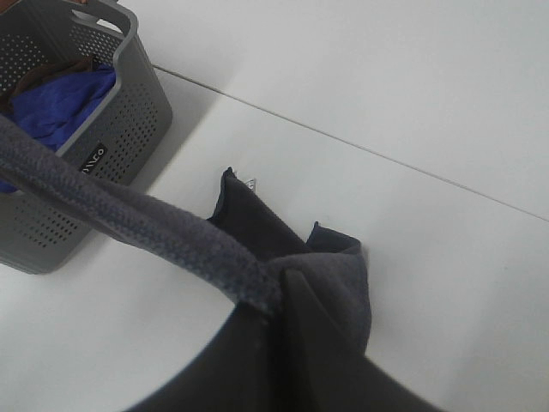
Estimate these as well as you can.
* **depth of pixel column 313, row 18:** 77.3 cm.
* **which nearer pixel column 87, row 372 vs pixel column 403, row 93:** Pixel column 87, row 372.
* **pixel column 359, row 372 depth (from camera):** 7.1 cm.
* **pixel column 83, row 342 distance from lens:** 55.8 cm.
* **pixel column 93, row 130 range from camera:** 50.1 cm.
